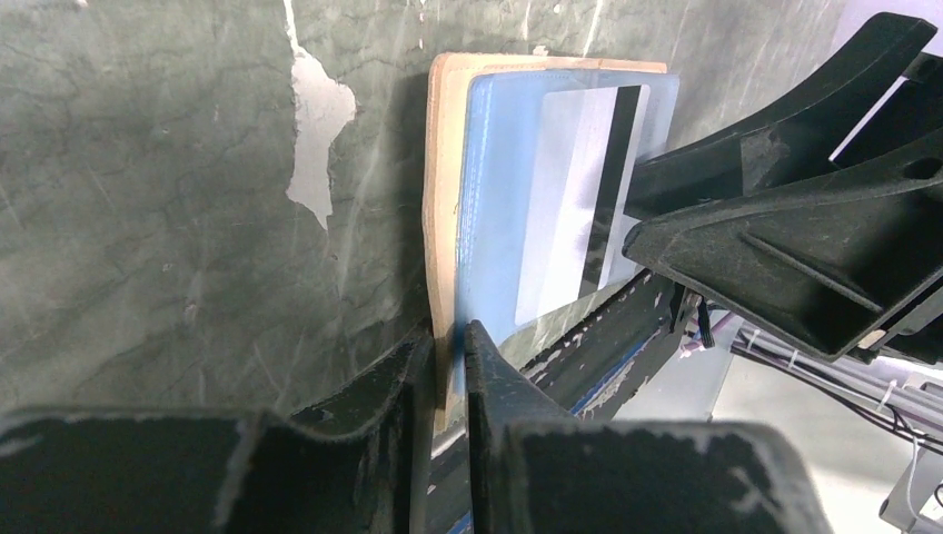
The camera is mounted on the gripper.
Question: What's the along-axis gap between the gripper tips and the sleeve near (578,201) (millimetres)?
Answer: 47

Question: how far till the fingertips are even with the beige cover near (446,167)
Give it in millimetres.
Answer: 12

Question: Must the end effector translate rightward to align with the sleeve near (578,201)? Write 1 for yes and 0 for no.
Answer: 1

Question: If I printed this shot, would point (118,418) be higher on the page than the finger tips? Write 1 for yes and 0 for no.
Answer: 0

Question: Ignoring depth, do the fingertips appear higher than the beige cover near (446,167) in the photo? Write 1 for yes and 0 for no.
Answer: 0

